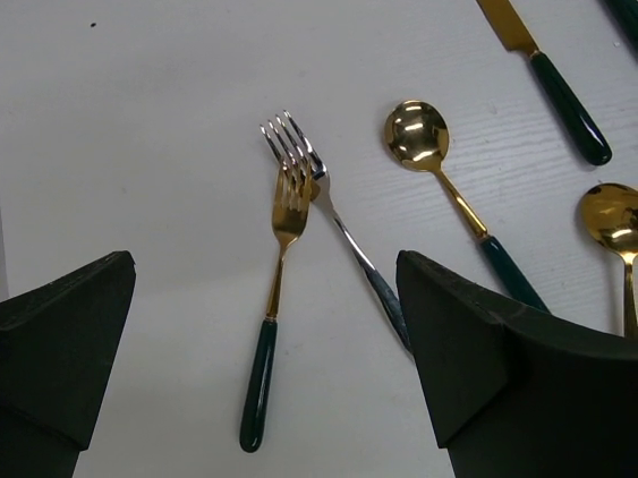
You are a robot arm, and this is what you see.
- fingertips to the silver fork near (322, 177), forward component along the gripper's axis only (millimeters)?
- 127 millimeters
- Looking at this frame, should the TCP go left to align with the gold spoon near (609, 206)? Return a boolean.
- False
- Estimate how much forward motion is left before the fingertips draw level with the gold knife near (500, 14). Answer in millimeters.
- 212 millimeters
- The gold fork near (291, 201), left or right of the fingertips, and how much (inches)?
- 0.6 inches right
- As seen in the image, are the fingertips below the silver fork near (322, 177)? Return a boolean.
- True
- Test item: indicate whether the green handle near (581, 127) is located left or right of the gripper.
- Right
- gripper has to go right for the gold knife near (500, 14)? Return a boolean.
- True
